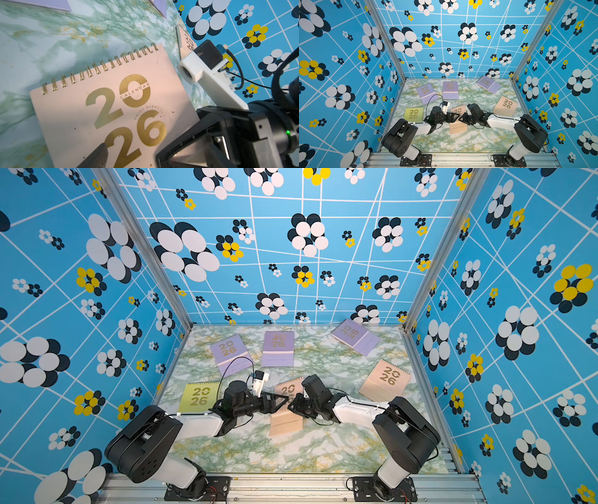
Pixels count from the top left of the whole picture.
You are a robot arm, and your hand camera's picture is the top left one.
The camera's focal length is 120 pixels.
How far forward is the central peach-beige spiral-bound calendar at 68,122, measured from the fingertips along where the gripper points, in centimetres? Estimated 2.4 centimetres.
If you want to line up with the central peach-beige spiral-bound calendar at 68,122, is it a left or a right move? Left, that's it.
